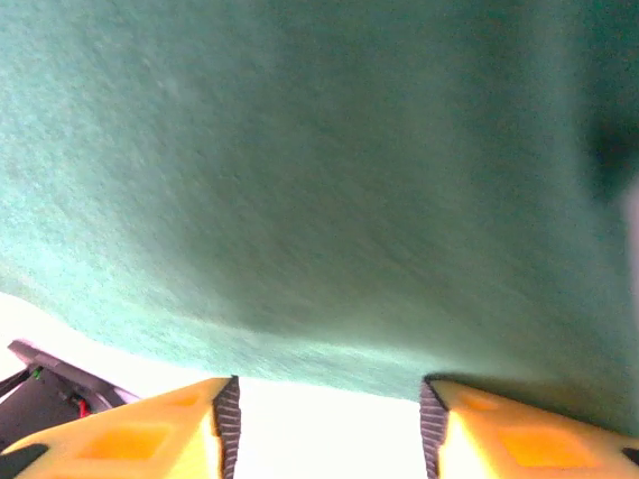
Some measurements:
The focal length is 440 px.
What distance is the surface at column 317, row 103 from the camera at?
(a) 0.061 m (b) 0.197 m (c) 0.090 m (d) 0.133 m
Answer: a
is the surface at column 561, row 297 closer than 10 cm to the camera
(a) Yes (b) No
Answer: a
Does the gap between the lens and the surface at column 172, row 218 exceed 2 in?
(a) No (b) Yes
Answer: b
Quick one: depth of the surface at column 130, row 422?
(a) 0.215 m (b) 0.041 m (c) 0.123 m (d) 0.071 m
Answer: d
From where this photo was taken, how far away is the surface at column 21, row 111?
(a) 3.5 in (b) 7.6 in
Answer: a
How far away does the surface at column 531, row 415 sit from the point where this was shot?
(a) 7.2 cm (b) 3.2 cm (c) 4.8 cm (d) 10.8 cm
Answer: a
